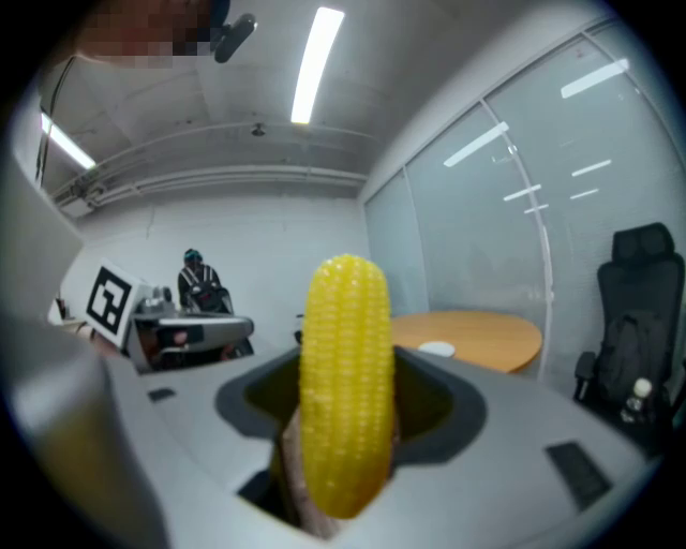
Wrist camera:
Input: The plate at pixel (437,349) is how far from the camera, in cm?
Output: 61.5 centimeters
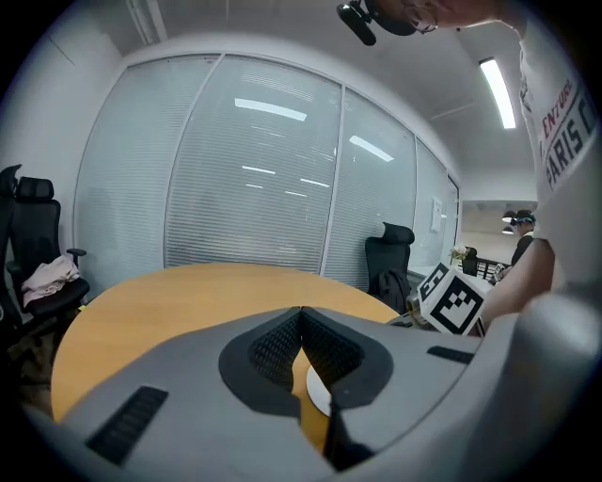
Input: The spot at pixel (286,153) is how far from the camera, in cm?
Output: 84.7 centimeters
